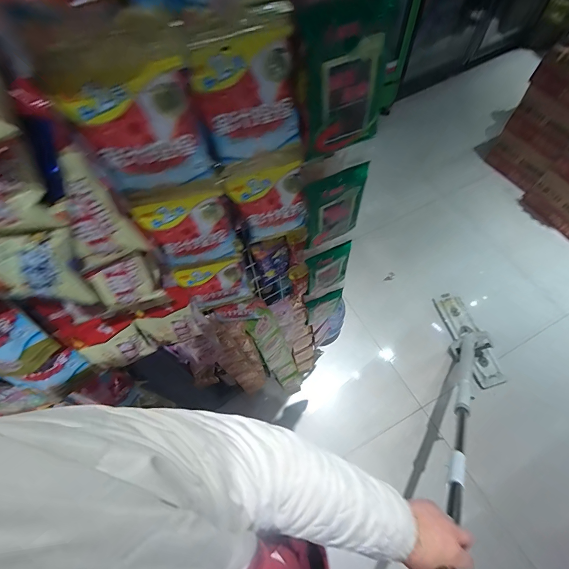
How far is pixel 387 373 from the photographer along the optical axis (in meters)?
1.34

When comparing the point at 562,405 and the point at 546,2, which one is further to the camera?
the point at 546,2

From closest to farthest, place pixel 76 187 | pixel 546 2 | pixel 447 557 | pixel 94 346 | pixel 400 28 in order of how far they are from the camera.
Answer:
1. pixel 76 187
2. pixel 447 557
3. pixel 94 346
4. pixel 400 28
5. pixel 546 2

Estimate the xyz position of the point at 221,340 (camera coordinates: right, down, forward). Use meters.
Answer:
(-0.147, 0.129, 0.774)

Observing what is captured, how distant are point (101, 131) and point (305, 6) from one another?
0.19m

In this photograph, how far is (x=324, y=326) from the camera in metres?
1.11

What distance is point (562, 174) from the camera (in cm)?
147.1

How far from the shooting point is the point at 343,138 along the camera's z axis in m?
0.35

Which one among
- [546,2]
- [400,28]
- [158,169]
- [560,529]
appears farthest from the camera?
[546,2]

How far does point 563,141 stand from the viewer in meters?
1.41

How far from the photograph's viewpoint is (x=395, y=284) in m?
1.50

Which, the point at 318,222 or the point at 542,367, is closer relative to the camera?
the point at 318,222

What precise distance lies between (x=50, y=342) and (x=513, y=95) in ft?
8.50

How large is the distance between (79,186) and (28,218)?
44 mm

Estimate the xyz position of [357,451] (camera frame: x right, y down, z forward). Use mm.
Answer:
(270, 614, 1225)

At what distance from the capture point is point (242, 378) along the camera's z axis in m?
1.08

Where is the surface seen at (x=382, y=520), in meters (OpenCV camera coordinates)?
(0.118, 0.283, 0.400)

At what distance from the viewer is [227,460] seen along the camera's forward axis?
9.95 inches

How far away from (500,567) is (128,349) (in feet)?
4.67

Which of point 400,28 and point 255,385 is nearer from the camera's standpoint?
point 255,385

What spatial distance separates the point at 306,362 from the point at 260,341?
0.47 m

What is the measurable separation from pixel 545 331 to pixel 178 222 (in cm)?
162.0

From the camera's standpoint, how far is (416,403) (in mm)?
1283
